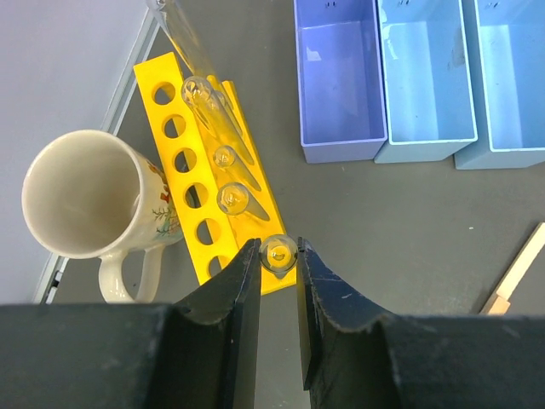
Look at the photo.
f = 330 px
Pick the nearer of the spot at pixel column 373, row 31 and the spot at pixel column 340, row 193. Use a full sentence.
In the comparison between the spot at pixel column 373, row 31 and the spot at pixel column 340, row 193, the closer to the camera is the spot at pixel column 373, row 31.

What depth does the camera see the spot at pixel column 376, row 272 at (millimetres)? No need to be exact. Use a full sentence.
The camera sees the spot at pixel column 376, row 272 at a depth of 341 millimetres.

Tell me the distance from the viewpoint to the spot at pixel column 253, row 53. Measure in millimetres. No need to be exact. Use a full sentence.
The distance from the camera to the spot at pixel column 253, row 53 is 385 millimetres.

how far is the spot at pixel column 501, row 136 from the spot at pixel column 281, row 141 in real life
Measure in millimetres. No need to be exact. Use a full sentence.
The real-world distance between the spot at pixel column 281, row 141 and the spot at pixel column 501, row 136 is approximately 230 millimetres.

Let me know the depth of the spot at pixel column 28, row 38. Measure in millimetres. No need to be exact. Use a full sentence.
The range from the camera to the spot at pixel column 28, row 38 is 309 millimetres.

